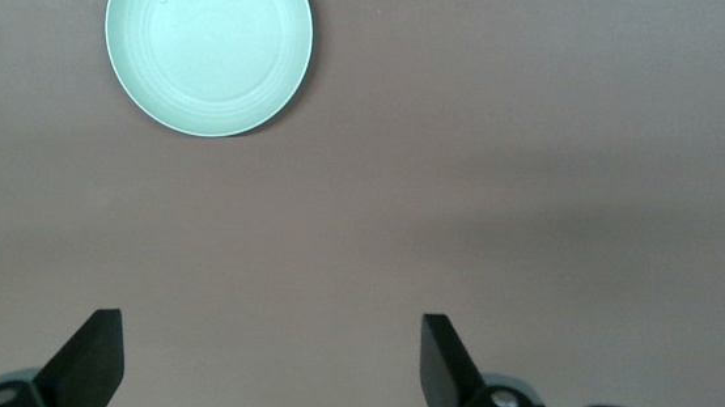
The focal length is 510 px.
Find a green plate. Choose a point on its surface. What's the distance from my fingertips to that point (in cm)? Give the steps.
Where the fingertips would meet: at (276, 322), depth ~ 16.4 cm
Green plate: at (208, 17), depth ~ 56.5 cm
Ahead = object depth - fingertip depth = 56.5 - 16.4 = 40.1 cm
Right of the fingertips ~ -10.2 cm
Down from the fingertips ~ -19.4 cm
Straight-line distance = sqrt(ahead**2 + right**2 + down**2) = sqrt(40.1**2 + (-10.2)**2 + (-19.4)**2) = 45.7 cm
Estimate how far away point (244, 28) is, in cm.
56.5
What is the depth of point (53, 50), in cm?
58.6
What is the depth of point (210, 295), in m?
0.624
